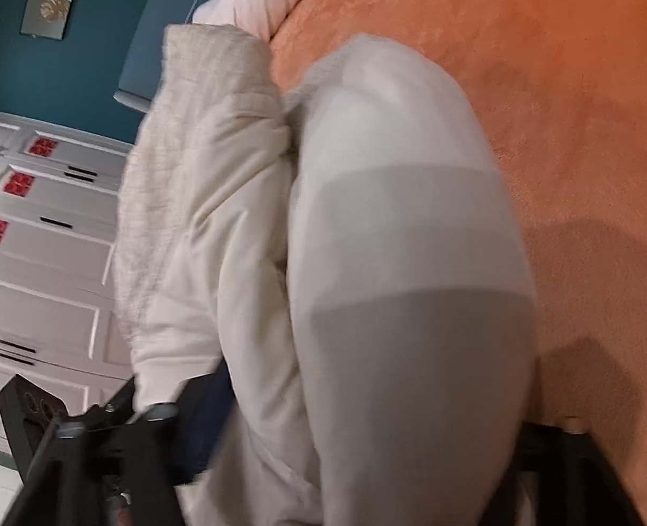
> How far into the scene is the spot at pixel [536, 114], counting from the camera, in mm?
~107 millimetres
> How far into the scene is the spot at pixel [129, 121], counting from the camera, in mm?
~1787 millimetres
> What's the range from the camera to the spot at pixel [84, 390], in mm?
~1074 millimetres
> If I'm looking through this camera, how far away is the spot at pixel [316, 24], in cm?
~39.3 centimetres
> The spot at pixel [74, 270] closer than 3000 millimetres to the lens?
yes
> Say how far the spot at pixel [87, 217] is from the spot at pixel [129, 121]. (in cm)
~75.8 centimetres
